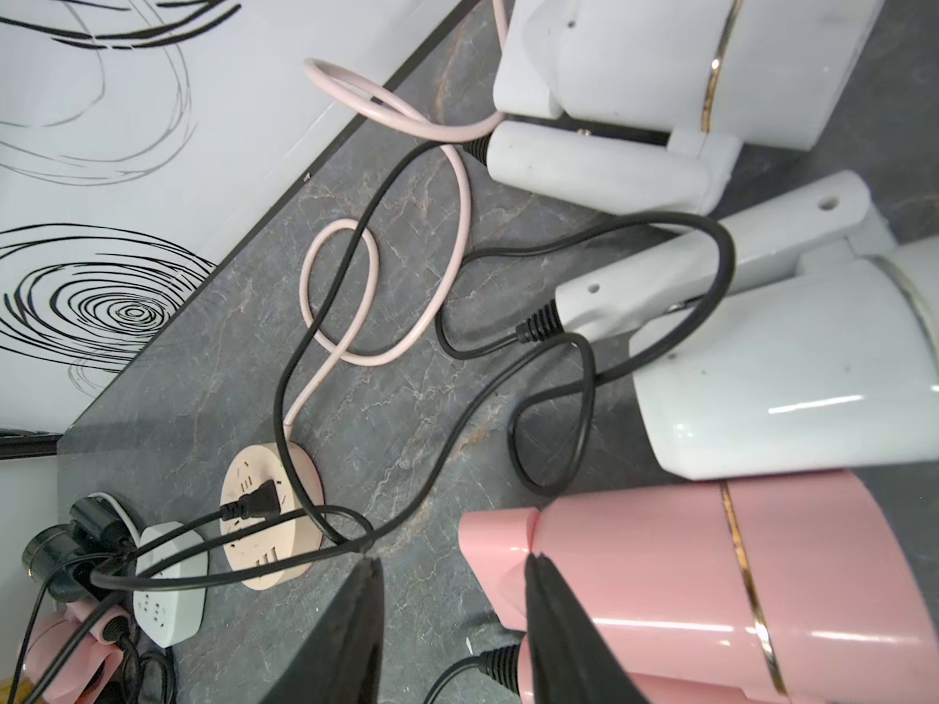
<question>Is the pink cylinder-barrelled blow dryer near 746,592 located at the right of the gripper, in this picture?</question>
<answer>Yes.</answer>
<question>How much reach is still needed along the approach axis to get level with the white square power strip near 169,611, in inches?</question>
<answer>6.9 inches.</answer>
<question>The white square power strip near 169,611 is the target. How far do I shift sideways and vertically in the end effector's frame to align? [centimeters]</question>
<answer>28.3 centimeters to the left, 30.1 centimeters down.</answer>
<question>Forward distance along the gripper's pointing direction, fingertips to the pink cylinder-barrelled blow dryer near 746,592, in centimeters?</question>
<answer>1.9 centimeters.</answer>
